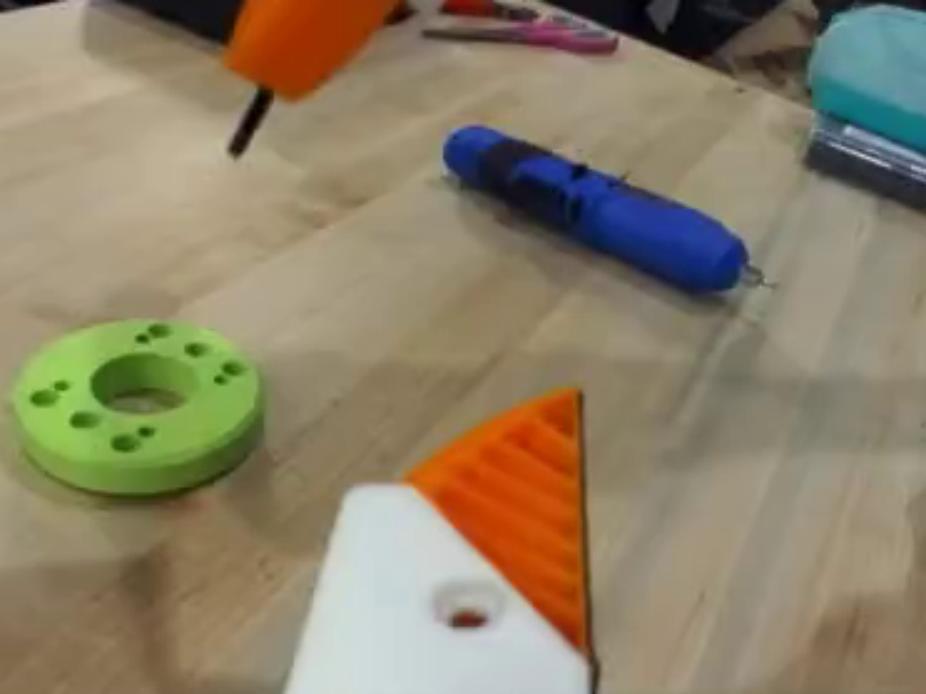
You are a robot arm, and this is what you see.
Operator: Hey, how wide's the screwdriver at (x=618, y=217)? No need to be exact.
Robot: approximately 5 centimeters
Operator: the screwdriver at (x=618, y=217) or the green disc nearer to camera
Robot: the green disc
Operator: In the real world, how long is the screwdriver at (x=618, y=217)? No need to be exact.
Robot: approximately 22 centimeters
